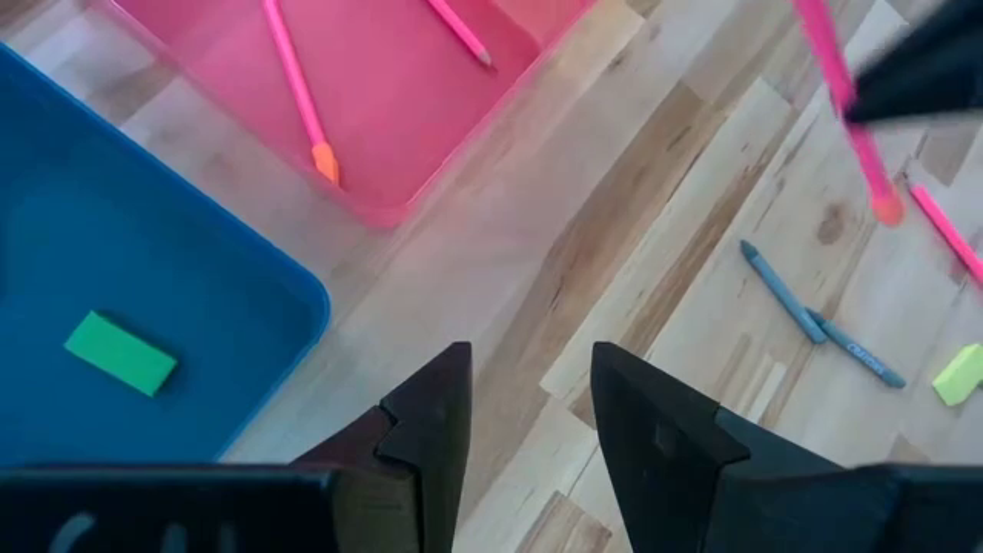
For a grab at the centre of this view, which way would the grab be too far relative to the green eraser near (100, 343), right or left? right
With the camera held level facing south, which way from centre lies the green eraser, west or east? east
